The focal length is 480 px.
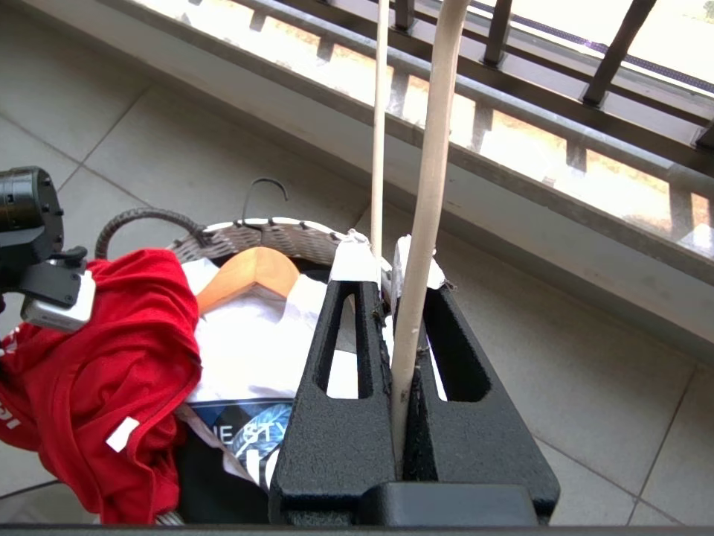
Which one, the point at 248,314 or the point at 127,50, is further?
the point at 127,50

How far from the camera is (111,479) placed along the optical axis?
0.378m

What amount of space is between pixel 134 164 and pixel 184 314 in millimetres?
691

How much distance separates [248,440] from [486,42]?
1.742 feet

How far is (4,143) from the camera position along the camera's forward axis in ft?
3.460

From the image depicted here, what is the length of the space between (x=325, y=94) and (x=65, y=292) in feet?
1.513

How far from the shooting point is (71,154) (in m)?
1.020

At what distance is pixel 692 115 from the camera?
0.531m

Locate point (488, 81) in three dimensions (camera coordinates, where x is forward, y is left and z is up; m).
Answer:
(0.596, -0.159, 0.227)

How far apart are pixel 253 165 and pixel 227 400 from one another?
0.607 metres

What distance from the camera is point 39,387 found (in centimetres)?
37.4

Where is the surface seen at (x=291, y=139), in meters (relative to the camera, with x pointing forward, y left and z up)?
(0.907, 0.124, 0.241)

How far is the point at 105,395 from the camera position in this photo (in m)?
0.391

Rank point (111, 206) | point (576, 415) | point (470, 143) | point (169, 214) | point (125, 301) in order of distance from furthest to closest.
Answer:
point (111, 206) > point (576, 415) > point (470, 143) > point (169, 214) > point (125, 301)

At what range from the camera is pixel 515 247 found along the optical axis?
77.2 cm

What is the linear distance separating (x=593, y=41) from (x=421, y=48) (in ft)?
0.649

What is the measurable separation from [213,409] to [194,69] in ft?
2.160

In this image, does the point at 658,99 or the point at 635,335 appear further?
the point at 635,335

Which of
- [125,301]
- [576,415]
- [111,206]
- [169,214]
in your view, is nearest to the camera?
[125,301]

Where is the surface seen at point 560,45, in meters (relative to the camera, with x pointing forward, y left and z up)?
(0.575, -0.238, 0.261)

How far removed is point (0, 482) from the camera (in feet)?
2.602

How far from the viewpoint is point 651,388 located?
74.3 cm
